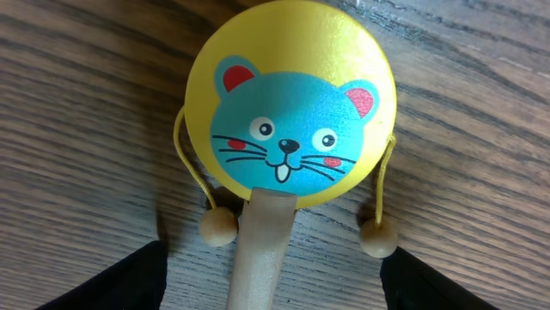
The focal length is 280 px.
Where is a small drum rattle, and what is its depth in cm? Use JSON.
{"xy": [287, 112], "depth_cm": 6.4}
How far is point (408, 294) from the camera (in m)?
0.08
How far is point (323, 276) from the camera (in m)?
0.10
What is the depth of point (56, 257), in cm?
10.1
